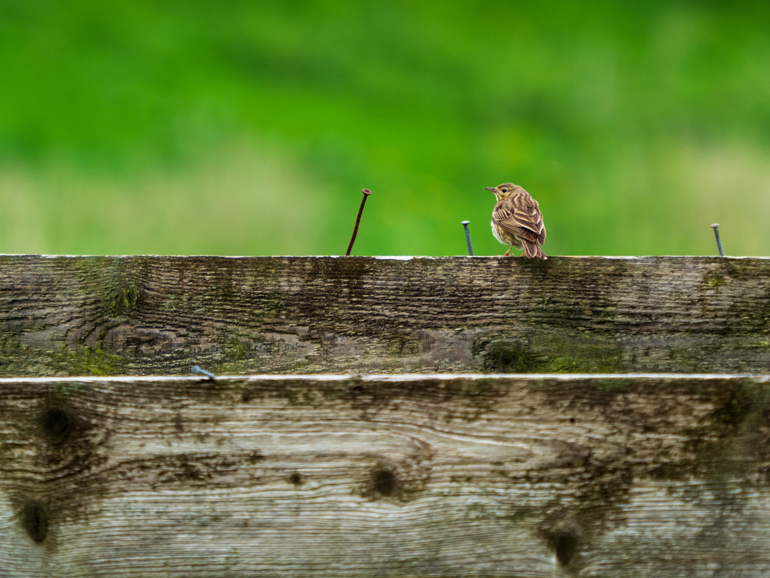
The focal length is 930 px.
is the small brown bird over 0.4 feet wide No
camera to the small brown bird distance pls About 4.5 feet from the camera.
